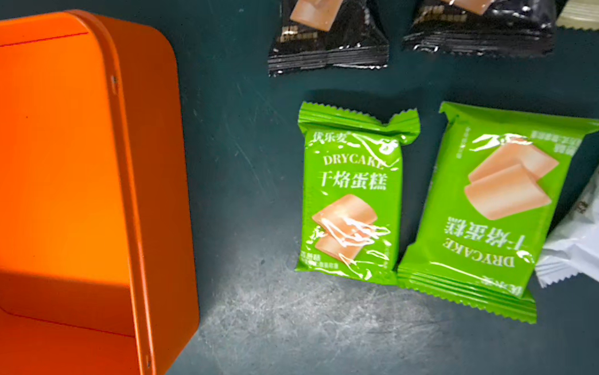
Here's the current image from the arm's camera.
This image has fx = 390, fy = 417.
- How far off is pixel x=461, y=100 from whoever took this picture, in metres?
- The depth is 0.190 metres.
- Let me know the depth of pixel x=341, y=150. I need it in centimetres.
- Roughly 18.6 centimetres.
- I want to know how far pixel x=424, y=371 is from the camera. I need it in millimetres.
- Pixel x=424, y=371 sits about 218 millimetres away.
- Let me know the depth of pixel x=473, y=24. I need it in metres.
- The depth is 0.171 metres.
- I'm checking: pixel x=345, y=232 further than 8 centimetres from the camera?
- yep
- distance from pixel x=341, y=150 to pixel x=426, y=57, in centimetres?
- That's roughly 5.3 centimetres.
